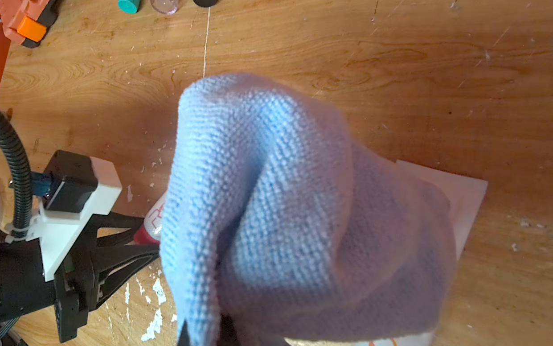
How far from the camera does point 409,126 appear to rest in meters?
0.244

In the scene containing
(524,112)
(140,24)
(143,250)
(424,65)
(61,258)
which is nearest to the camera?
(61,258)

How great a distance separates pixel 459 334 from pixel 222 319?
192 mm

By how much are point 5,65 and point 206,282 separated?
765 mm

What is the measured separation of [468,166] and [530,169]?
0.029m

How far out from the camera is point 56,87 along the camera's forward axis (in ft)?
1.418

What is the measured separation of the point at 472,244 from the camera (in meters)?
0.223

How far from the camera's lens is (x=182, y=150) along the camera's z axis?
0.275ft

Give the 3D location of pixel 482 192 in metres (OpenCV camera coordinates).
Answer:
(0.123, 0.010, 0.222)

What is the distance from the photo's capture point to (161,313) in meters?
0.296

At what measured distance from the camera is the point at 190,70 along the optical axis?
1.072 ft

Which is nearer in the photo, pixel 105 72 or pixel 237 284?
pixel 237 284

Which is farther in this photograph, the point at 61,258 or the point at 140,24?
the point at 140,24

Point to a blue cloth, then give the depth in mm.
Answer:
(276, 193), 80 mm

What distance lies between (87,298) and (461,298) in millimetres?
269

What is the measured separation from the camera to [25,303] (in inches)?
7.74

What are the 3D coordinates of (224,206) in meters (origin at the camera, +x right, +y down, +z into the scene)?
(-0.014, 0.008, 0.077)

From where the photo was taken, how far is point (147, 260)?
0.290 m
